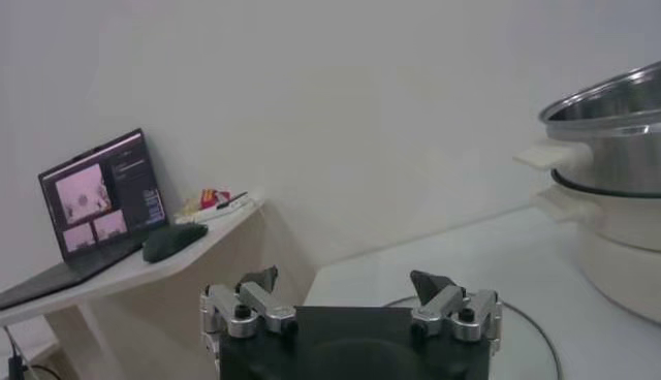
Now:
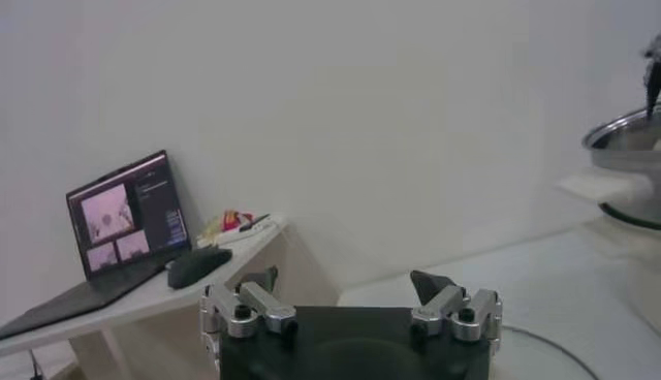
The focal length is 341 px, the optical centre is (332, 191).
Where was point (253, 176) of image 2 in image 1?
[230, 154]
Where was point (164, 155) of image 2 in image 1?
[140, 134]
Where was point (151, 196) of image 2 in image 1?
[127, 176]
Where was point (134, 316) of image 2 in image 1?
[110, 289]
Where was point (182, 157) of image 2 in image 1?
[159, 136]
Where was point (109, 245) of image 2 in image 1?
[86, 225]
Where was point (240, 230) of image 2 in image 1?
[217, 208]
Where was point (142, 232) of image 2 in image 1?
[119, 212]
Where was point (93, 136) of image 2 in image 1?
[65, 115]
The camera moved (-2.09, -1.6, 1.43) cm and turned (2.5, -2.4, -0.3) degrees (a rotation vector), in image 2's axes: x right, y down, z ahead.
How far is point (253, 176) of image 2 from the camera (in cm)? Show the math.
Same point in image 1: (230, 154)
Lens distortion: small
Corrected for the turn = (230, 154) rotated by (-2.5, 2.4, 0.3) degrees = (246, 169)
Parallax in x = 246 − 253 = -7 px, too small to triangulate
Estimated depth ≈ 79.5 cm
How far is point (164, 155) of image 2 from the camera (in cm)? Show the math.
Same point in image 1: (140, 134)
Lens distortion: small
Corrected for the turn = (140, 134) rotated by (-2.5, 2.4, 0.3) degrees = (160, 149)
Parallax in y = 149 − 155 = -6 px, too small to triangulate
Estimated depth ≈ 82.9 cm
